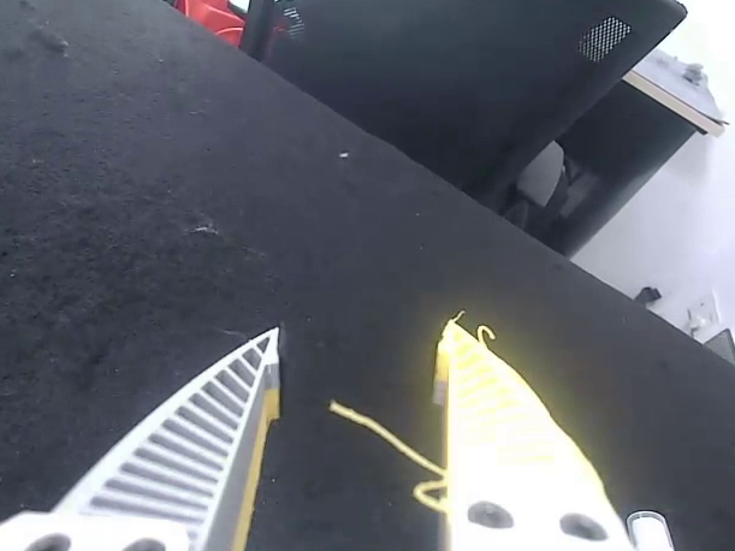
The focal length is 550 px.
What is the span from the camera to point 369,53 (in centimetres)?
69.1

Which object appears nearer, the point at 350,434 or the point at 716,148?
the point at 350,434

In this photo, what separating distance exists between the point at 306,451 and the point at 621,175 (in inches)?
77.19

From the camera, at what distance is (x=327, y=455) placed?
0.797 ft

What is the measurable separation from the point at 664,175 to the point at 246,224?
6.219 feet

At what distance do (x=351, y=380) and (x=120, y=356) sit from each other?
0.109 m

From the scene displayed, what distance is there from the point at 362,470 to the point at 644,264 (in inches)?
76.45

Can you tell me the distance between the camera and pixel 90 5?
44.1 centimetres

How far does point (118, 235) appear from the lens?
28.0 cm

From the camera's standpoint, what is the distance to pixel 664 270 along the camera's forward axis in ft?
6.161

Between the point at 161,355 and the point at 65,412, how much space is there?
0.045 metres

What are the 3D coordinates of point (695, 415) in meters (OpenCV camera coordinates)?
(0.225, 0.096, 0.388)

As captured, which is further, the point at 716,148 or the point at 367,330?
the point at 716,148

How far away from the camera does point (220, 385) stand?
114mm

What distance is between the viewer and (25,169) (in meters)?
0.286

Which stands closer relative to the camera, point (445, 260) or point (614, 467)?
point (614, 467)

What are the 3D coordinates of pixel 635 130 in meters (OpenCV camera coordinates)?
(0.886, -0.480, 1.846)

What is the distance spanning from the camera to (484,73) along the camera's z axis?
2.149 feet

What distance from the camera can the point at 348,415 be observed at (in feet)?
0.859

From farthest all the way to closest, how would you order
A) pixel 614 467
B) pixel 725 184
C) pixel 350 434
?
pixel 725 184 > pixel 614 467 > pixel 350 434

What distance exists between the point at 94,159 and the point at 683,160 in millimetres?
1941

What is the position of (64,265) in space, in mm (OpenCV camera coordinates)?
(-143, -5, 253)

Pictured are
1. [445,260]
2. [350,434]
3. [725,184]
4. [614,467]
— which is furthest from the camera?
[725,184]
